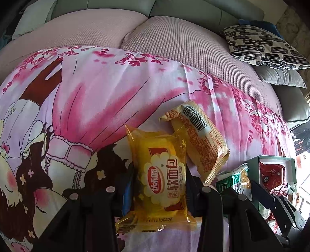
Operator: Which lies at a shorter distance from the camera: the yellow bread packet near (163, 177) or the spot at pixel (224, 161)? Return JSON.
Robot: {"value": "yellow bread packet near (163, 177)"}
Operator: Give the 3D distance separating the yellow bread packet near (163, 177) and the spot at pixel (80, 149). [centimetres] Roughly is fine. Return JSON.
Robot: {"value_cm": 9}
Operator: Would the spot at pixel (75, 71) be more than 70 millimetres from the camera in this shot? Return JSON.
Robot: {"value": true}
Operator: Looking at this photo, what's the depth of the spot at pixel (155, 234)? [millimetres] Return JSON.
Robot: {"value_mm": 95}
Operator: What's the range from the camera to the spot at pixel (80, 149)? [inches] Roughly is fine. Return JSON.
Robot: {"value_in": 5}
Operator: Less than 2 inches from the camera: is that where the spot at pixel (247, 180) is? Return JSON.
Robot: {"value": false}
